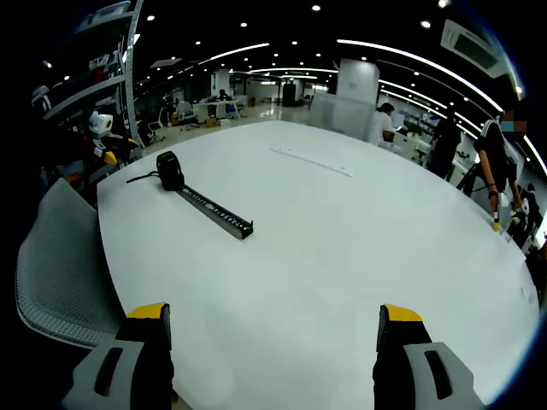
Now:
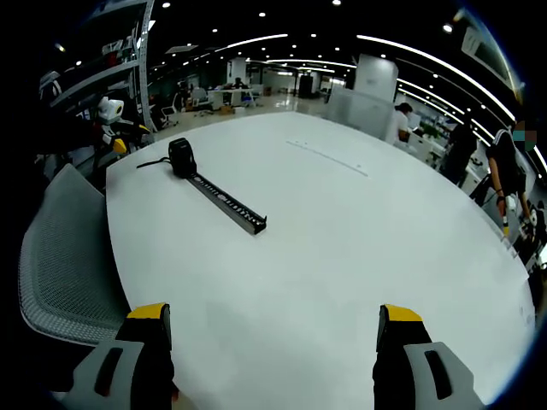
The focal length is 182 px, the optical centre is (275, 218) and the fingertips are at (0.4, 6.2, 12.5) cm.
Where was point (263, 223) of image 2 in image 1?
[250, 228]
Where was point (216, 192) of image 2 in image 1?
[204, 202]
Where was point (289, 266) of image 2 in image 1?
[278, 269]
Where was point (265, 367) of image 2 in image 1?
[263, 370]
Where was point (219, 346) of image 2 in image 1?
[216, 351]
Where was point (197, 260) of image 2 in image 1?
[188, 268]
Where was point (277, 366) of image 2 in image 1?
[274, 368]
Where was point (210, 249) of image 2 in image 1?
[201, 256]
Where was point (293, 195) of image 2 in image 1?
[279, 200]
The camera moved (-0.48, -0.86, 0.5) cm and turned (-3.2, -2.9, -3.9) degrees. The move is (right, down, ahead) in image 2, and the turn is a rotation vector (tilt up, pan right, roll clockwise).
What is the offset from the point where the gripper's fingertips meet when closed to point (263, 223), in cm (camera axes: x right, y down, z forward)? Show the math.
Same point in image 1: (250, 228)
Lens distortion: small
Without the rotation = (250, 228) rotated by (3.2, 2.9, 3.9) degrees = (259, 216)
Parallax in y = 216 - 223 = -7 px, too small to triangulate
Depth by eye ≈ 27.0 cm
Right of the camera = (x - centre x) * depth / focal length = (263 - 275) * 27.0 / 182 = -1.8 cm
Down from the camera = (y - centre y) * depth / focal length = (223 - 218) * 27.0 / 182 = 0.7 cm
From the fingertips = (right, down, depth) - fingertips = (-1.8, 0.7, 27.0) - (0.4, 6.2, 12.5) = (-2.2, -5.5, 14.5) cm
If I closed now, would that point be between the fingertips? no
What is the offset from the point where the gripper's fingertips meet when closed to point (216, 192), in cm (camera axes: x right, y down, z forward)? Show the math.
Same point in image 1: (204, 202)
Lens distortion: small
Without the rotation = (204, 202) rotated by (3.2, 2.9, 3.9) degrees = (216, 188)
Parallax in y = 188 - 192 = -4 px, too small to triangulate
Depth by eye ≈ 32.3 cm
Right of the camera ≈ -10.9 cm
Down from the camera ≈ -4.7 cm
From the fingertips = (right, down, depth) - fingertips = (-10.9, -4.7, 32.3) - (0.4, 6.2, 12.5) = (-11.3, -10.9, 19.8) cm
If I closed now, would that point be between the fingertips? no
